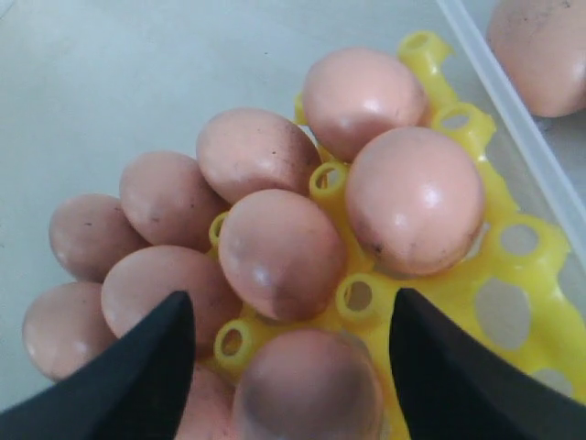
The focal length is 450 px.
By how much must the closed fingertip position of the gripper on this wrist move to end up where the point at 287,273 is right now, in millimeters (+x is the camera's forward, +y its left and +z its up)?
(13, 1, 11)

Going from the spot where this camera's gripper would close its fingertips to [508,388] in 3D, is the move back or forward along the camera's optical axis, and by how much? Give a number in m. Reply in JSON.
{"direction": "back", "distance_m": 0.045}

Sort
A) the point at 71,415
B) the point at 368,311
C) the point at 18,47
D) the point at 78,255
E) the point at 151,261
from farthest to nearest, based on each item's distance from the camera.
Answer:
the point at 18,47 → the point at 78,255 → the point at 151,261 → the point at 368,311 → the point at 71,415

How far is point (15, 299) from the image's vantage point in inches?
12.86

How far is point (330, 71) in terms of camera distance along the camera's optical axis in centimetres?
16.0

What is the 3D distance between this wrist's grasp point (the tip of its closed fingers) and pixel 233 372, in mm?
36

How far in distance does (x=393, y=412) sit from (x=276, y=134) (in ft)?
0.330

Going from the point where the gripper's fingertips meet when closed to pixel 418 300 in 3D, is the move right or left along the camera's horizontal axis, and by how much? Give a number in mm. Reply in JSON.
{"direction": "right", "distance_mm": 32}

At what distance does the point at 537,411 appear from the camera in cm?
6.8

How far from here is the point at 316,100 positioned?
0.533ft

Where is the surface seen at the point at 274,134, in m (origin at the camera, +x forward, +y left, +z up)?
(0.170, 0.007, 0.025)

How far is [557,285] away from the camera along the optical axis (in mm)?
126

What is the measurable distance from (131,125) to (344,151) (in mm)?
245

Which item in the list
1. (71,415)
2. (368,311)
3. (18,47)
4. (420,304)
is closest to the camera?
(71,415)

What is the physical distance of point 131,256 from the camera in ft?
0.536

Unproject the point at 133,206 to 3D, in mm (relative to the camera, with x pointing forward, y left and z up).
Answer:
(188, 66, -2)

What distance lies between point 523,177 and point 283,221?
0.343 feet

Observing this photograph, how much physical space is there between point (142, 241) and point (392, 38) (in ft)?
0.567

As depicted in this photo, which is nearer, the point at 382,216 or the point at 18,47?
the point at 382,216

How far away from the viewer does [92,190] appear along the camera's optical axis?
1.118ft

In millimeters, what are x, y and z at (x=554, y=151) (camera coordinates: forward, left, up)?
(179, -103, 20)

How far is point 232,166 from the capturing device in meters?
0.170

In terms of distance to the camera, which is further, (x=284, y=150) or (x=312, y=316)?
(x=284, y=150)

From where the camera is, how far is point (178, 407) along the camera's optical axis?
11.4 centimetres

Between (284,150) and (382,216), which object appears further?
(284,150)

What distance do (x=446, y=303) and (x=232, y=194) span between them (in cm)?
8.7

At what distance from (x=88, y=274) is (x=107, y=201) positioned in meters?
0.035
